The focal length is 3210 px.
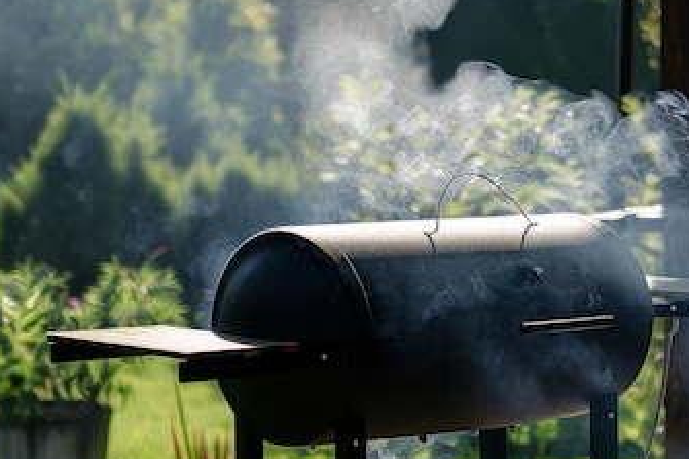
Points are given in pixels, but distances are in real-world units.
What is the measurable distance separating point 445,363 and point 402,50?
74.4 ft

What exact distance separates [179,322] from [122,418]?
2.19 m

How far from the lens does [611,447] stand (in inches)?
224

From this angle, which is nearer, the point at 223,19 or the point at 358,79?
the point at 358,79

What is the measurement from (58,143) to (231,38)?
3236 mm

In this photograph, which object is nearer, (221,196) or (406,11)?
(406,11)

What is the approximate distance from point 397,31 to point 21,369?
2017 millimetres

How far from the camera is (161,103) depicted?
15.4 metres

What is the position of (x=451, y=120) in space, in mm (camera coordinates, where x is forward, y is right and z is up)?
(7289, 243, 247)

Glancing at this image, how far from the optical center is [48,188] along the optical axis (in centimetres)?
1296

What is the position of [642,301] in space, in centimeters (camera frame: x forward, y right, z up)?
(566, 53, -13)

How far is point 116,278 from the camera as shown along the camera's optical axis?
9434 mm

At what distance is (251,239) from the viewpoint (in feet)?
17.4

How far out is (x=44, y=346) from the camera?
8.65 m

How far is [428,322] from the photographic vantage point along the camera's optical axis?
5131mm

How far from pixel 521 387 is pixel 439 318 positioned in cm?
32

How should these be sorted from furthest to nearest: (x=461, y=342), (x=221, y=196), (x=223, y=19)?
(x=223, y=19) → (x=221, y=196) → (x=461, y=342)

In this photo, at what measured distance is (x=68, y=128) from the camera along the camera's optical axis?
527 inches

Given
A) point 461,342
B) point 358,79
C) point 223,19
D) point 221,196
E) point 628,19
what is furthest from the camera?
point 223,19

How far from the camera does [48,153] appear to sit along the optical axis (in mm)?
13002

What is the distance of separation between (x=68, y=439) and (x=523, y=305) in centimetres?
344

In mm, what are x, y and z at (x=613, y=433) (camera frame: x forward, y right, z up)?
(5689, 478, -361)
